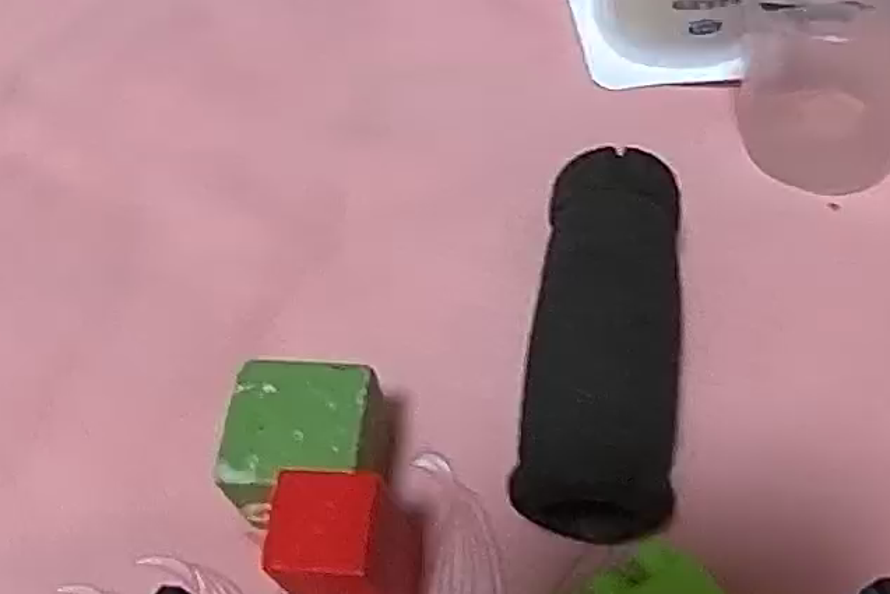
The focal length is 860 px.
- Does the black foam roll span more than 1.9 cm in width?
a. No
b. Yes
- b
- which way should the black foam roll move sideways to be horizontally centered in the image? select one please.
a. right
b. left
- b
